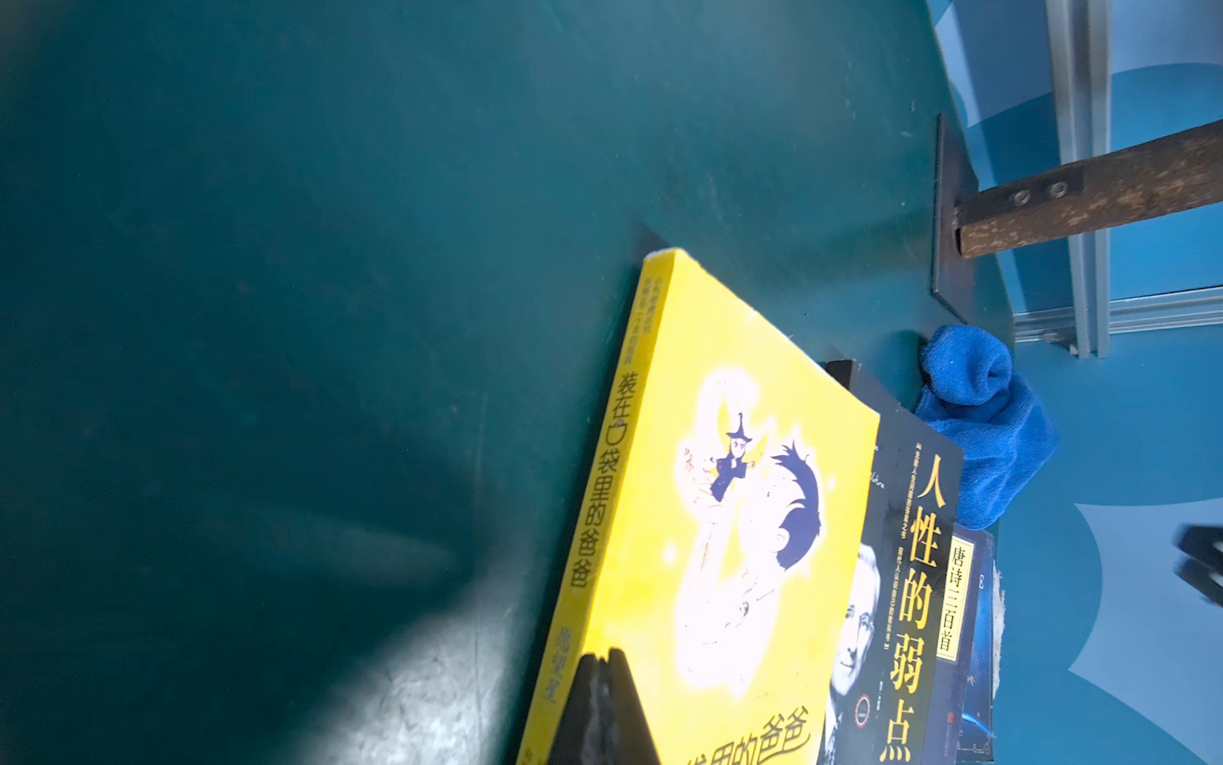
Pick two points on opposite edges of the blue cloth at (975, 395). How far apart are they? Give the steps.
Physical span ≈ 13.3 cm
Endpoints: (948, 326), (1015, 495)
Apparent span = √((1015 - 948)² + (495 - 326)²) = 182 px
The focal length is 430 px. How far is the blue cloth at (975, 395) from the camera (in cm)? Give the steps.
Depth = focal length × physical span / apparent span = 430 × 13.3 / 182 = 31.4 cm
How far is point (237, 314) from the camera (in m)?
0.076
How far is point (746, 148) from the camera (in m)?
0.175
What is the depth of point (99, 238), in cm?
6.6
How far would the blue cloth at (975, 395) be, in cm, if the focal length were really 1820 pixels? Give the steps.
Depth = focal length × physical span / apparent span = 1820 × 13.3 / 182 = 133.0 cm
